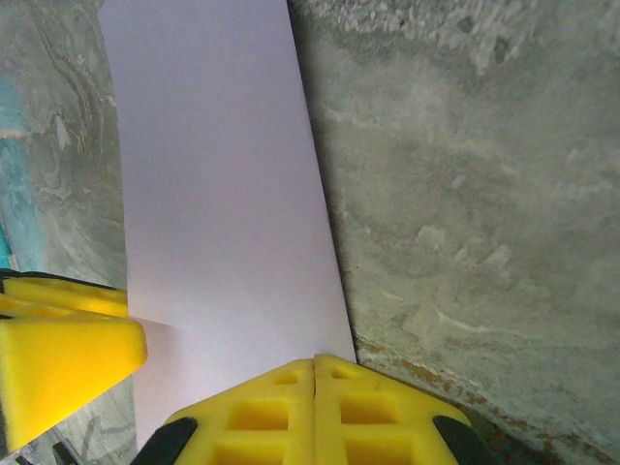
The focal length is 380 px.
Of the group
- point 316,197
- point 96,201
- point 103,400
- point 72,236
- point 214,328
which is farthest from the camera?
point 103,400

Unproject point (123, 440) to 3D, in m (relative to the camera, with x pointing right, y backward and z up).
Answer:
(-0.128, -0.255, -0.141)

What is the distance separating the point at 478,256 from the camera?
62mm

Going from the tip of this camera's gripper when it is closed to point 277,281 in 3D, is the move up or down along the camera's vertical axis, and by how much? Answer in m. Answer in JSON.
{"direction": "up", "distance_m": 0.023}

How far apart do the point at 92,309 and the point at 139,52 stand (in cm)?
9.3

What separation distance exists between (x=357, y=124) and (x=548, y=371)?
0.174 ft

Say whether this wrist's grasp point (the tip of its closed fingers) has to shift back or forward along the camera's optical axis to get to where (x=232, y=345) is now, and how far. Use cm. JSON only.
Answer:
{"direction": "forward", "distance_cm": 1.8}

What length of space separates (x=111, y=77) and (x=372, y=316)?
13.5 centimetres

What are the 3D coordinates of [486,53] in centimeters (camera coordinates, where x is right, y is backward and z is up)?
(2.6, -5.5, 2.6)

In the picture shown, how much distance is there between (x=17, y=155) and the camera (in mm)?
294

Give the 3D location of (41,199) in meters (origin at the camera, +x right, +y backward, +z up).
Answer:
(-0.195, -0.271, 0.024)

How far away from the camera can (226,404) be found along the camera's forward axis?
0.069m

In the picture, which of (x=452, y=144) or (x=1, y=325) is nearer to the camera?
(x=452, y=144)

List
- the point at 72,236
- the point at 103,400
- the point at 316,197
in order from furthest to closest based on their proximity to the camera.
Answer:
the point at 103,400, the point at 72,236, the point at 316,197

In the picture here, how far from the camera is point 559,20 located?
0.048 meters

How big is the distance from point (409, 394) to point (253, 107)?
7.1 cm

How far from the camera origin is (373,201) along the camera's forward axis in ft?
0.243

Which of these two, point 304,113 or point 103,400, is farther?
point 103,400

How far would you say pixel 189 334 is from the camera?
127 mm

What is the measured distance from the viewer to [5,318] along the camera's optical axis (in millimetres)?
103

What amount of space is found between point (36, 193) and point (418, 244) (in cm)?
30.6

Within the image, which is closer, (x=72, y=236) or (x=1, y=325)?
(x=1, y=325)

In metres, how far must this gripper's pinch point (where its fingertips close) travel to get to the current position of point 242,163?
0.057

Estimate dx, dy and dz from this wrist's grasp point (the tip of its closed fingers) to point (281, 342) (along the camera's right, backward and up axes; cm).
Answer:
(-0.9, -0.4, 0.7)

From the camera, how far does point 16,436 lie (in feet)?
0.322

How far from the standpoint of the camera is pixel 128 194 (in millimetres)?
149

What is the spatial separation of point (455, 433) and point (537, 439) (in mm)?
15
